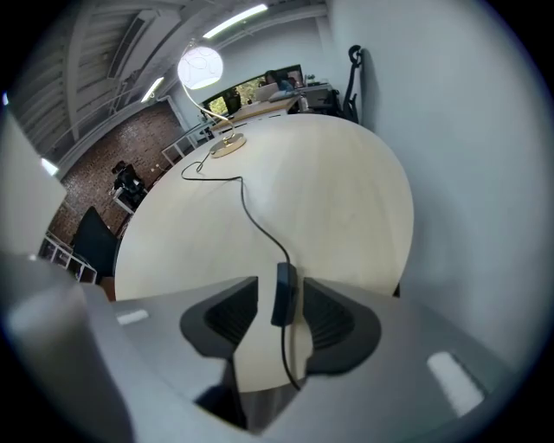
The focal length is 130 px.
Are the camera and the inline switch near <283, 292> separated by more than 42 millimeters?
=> Yes.
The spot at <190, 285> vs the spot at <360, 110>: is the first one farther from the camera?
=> No.
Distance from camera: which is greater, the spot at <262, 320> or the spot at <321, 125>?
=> spot at <321, 125>
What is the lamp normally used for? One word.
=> Lighting
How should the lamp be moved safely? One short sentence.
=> Unplug it first, then lift it by its base and stem without knocking the round shade.
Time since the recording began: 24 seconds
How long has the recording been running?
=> 24 seconds
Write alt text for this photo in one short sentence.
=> A gripper reaches over a pale table toward a black cord, with a round-shaded lamp at the far end.
